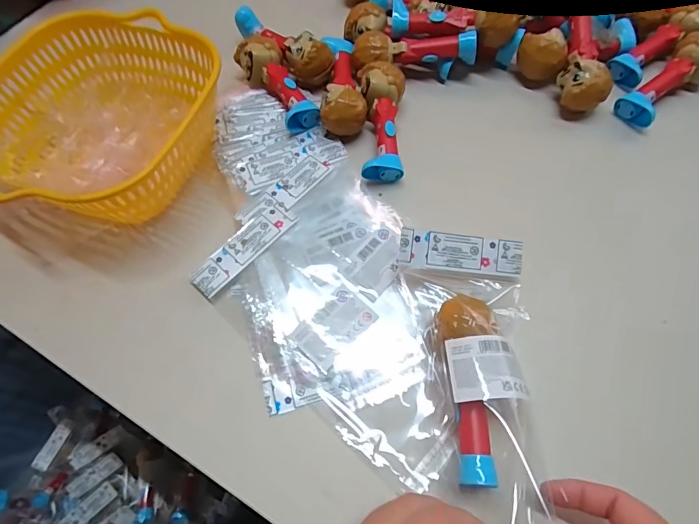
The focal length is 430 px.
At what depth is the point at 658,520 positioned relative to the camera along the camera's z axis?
226 millimetres

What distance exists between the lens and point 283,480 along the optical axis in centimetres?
29.2

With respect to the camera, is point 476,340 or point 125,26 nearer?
point 476,340

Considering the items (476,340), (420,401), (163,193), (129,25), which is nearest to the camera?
(476,340)

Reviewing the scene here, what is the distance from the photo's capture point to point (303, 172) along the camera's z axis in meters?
0.400

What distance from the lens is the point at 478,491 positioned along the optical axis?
0.284 metres

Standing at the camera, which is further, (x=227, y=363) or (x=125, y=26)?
(x=125, y=26)

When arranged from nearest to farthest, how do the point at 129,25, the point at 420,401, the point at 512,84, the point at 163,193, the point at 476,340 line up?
the point at 476,340
the point at 420,401
the point at 163,193
the point at 129,25
the point at 512,84

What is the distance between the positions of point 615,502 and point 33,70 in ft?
1.867

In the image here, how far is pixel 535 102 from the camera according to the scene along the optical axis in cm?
44.0

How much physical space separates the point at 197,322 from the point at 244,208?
0.106 meters

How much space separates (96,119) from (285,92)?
0.621 feet

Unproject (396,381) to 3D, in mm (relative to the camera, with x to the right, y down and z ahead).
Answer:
(35, 89, 320)

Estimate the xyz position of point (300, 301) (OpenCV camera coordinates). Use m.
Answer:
(-0.039, 0.031, 0.340)

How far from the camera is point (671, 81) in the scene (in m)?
0.416

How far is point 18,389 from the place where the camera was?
2.914 ft

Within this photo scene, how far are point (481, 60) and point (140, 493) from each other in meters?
0.804

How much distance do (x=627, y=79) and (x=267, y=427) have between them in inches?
18.67

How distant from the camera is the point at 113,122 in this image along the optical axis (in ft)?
1.415

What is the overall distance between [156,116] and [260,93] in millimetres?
107

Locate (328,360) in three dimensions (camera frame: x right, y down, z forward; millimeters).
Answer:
(-16, 73, 321)

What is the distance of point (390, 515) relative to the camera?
236mm

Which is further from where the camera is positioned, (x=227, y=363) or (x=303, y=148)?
(x=303, y=148)
